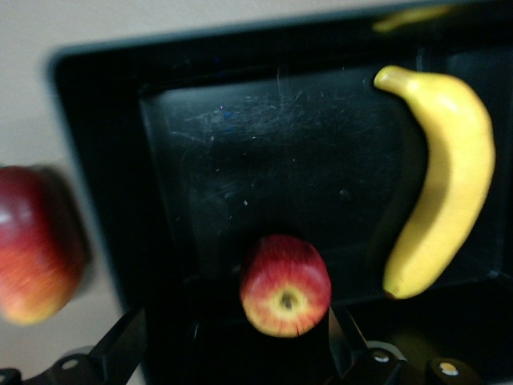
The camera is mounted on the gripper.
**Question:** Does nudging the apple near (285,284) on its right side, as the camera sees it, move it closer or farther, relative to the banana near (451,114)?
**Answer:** Farther

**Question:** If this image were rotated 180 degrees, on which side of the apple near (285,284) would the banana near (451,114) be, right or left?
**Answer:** Left

